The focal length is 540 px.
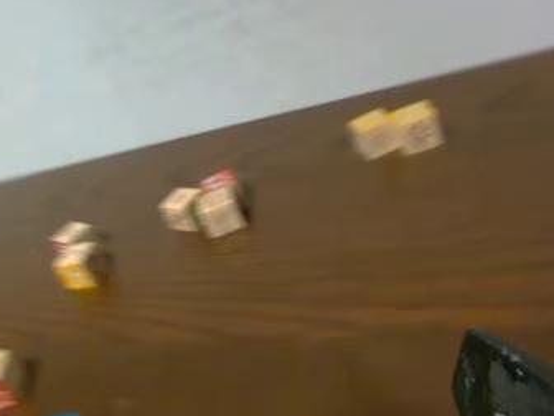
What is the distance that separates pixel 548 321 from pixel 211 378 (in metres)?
0.189

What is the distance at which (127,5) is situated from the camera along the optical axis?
1.950 feet

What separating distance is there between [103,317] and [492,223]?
0.294 meters

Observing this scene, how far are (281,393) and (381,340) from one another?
66mm

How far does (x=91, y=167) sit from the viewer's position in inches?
27.84

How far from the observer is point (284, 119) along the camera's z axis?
0.619m

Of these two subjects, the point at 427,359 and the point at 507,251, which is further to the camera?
the point at 507,251

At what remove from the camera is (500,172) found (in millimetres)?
420

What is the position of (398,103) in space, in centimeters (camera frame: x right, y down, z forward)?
(11.8, -10.5, 55.9)

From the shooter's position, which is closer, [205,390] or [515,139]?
[205,390]

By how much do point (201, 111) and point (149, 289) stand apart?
29.2 centimetres

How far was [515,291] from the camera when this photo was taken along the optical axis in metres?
0.328

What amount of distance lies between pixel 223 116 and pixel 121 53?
149mm

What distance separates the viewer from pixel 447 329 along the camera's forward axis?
32.0 centimetres

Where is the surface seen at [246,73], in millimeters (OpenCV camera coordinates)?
(-36, -156, 617)

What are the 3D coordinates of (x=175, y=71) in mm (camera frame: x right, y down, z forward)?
(-123, -166, 634)

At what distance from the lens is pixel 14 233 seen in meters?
0.618

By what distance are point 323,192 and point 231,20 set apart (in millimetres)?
239

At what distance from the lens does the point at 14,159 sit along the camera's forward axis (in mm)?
783

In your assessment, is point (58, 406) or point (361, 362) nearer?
point (361, 362)

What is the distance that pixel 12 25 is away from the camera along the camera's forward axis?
0.640 metres

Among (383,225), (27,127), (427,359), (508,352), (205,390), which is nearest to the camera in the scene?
(508,352)

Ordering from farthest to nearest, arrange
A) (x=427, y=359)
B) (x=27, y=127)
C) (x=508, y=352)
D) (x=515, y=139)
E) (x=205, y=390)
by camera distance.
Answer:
(x=27, y=127), (x=515, y=139), (x=205, y=390), (x=427, y=359), (x=508, y=352)
